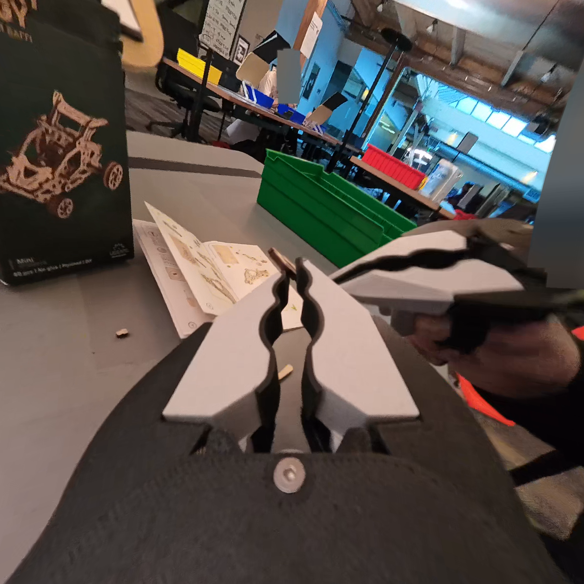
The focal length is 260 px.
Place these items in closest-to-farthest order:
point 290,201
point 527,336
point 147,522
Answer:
point 147,522
point 527,336
point 290,201

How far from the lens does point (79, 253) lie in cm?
21.4

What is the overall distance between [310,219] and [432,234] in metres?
0.320

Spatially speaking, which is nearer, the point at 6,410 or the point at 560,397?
the point at 6,410

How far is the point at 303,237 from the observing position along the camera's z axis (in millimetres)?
501

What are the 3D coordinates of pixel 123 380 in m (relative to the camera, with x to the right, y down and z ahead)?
(-0.114, 0.060, 0.174)

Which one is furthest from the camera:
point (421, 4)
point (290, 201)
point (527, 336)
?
point (421, 4)

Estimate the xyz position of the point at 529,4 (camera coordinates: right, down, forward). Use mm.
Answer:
(2509, -3041, 2775)

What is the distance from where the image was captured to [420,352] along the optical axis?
0.209 meters

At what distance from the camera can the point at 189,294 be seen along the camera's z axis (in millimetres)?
225

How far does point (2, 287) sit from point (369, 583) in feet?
0.898

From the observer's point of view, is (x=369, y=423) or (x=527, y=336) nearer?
(x=369, y=423)

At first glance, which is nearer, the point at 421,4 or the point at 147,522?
the point at 147,522

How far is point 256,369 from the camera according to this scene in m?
0.075

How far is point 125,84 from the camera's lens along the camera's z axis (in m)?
4.090

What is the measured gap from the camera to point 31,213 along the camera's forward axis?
179 mm

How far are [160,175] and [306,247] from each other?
28.5 centimetres

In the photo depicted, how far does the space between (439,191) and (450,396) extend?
193.0cm

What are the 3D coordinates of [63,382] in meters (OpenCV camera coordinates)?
(-0.142, 0.056, 0.159)

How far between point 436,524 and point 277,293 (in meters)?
0.088

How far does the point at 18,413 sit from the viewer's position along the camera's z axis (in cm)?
14.0

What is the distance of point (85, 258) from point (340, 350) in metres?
0.242

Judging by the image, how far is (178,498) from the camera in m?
0.046
